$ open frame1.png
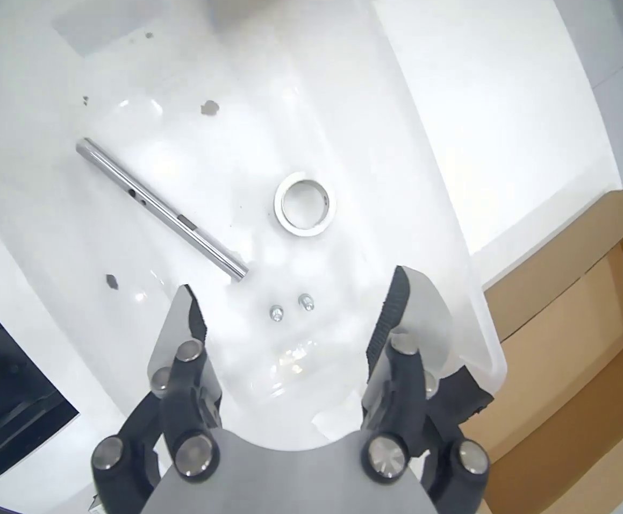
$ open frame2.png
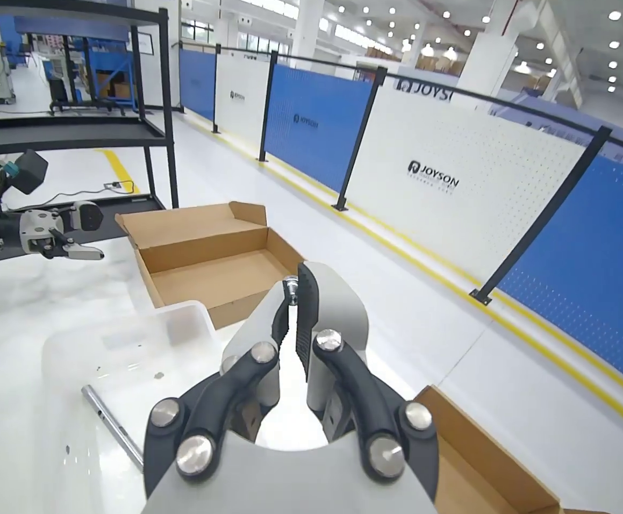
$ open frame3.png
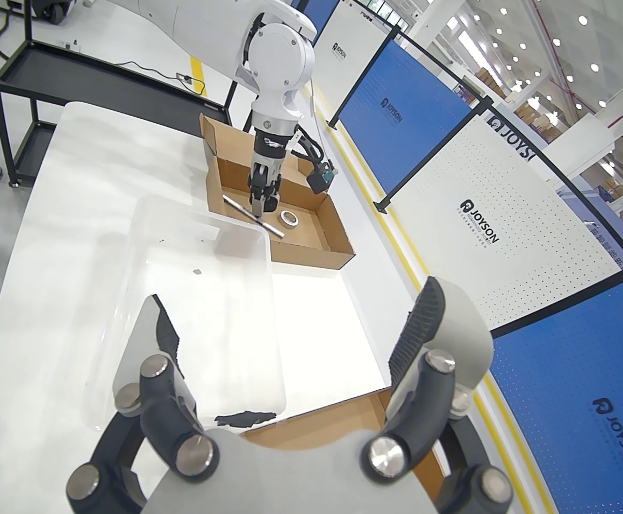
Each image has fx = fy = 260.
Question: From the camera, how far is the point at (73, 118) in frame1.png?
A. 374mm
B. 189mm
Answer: B.

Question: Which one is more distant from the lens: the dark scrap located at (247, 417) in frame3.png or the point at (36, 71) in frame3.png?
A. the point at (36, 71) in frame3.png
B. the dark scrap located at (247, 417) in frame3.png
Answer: A.

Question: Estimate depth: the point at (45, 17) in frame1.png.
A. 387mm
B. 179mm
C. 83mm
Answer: B.

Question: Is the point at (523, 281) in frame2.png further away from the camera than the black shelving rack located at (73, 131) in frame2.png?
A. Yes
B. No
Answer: A.

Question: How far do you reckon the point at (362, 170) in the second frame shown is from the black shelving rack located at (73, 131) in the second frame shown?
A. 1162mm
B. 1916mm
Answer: B.

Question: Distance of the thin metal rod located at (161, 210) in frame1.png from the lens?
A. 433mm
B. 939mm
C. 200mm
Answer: C.

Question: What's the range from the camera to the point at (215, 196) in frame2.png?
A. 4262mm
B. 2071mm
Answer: B.

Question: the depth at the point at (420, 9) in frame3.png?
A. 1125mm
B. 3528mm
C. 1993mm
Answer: B.

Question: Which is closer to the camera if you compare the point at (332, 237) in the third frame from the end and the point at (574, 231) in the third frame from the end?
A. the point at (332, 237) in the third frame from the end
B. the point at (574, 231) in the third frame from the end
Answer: A.

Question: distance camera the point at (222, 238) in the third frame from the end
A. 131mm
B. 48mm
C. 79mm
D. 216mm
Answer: D.

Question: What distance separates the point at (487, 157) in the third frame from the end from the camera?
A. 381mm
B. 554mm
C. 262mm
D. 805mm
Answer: C.

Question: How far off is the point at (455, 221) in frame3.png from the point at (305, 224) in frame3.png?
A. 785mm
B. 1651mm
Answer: B.

